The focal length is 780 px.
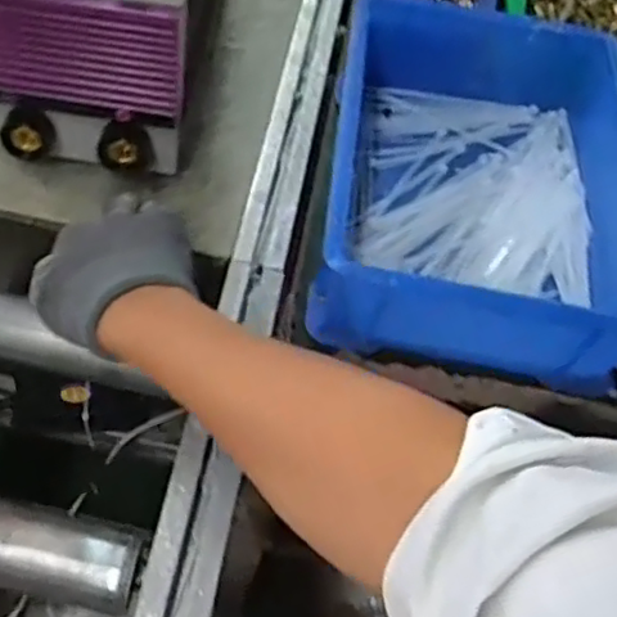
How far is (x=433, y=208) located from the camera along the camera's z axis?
59.9 centimetres

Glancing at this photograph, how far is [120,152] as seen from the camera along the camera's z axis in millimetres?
560

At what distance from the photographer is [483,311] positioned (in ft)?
1.562

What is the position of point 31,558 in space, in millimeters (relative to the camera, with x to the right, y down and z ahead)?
(-159, 143, 432)

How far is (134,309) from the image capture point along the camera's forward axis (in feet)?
1.429

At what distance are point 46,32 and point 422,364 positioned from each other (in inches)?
12.88

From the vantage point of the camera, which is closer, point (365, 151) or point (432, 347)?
point (432, 347)

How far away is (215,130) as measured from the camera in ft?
2.135

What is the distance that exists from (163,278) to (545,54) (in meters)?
0.384

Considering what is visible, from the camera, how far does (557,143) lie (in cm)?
66.0

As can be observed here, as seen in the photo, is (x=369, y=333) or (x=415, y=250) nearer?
(x=369, y=333)

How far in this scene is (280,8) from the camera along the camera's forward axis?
0.766 m

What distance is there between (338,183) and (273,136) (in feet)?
0.583

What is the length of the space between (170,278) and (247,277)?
9.5cm

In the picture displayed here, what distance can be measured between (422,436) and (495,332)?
15.7cm

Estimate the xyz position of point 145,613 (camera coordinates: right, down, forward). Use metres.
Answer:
(-0.087, 0.164, 0.411)

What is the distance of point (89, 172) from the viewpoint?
58.9cm

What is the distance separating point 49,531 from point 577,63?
537 mm

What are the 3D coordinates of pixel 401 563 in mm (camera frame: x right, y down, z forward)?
(36, 100, 312)

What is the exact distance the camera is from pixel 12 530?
43.7cm

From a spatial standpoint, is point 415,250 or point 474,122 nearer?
point 415,250

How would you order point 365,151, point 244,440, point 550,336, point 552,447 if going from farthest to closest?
point 365,151, point 550,336, point 244,440, point 552,447

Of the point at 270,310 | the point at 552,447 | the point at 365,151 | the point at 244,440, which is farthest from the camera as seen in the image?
the point at 365,151
